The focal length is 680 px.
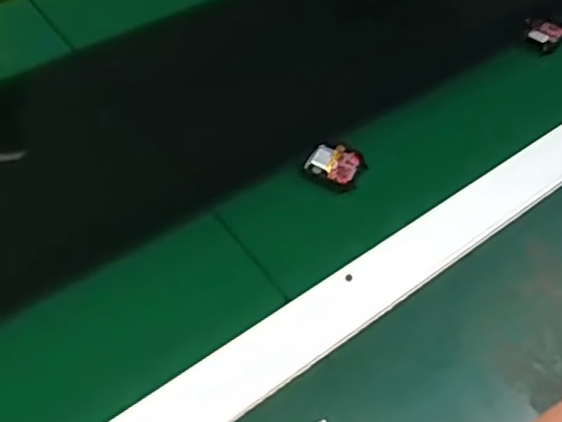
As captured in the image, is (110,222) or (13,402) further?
(110,222)

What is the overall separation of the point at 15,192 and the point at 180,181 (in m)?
0.256

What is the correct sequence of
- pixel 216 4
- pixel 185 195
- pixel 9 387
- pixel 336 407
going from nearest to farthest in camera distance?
pixel 336 407
pixel 9 387
pixel 216 4
pixel 185 195

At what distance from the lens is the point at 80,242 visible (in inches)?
40.95

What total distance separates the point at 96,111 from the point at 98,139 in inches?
1.61

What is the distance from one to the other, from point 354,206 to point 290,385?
5.63 inches

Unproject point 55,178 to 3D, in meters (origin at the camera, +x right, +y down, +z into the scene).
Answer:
(-0.326, -0.050, 1.021)

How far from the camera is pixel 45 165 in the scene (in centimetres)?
101.4

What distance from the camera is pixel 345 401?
0.404m

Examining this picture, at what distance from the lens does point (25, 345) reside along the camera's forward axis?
1.530 ft

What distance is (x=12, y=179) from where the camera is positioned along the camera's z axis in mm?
1003

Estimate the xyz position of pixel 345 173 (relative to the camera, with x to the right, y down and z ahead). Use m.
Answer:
(0.049, -0.029, 0.502)

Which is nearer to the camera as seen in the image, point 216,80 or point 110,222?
point 216,80

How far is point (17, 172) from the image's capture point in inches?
39.52

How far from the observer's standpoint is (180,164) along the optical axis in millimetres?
923

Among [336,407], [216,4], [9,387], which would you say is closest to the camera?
[336,407]

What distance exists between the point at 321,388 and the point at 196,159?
0.549m

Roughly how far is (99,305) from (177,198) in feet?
1.534

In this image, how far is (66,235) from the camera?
3.402 feet

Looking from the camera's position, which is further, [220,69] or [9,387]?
[220,69]

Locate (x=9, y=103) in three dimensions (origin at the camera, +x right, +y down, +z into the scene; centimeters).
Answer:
(-37.6, -15.2, 97.6)

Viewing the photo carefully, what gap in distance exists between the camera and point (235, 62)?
0.856 meters
